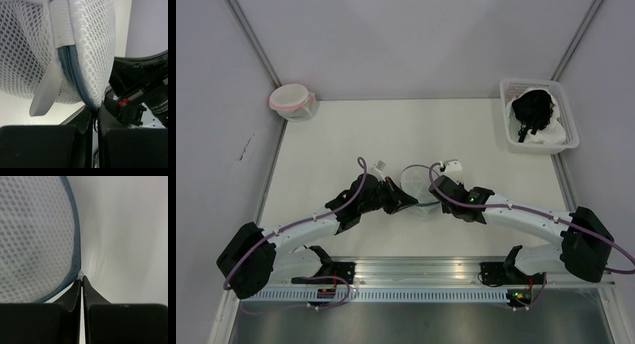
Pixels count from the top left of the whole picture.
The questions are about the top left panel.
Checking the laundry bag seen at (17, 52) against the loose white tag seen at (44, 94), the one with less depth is the loose white tag.
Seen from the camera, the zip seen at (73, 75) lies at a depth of 96 millimeters.
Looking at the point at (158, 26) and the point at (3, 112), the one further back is the point at (158, 26).
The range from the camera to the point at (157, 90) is 174 millimeters.
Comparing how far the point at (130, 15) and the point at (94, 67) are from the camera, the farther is the point at (130, 15).
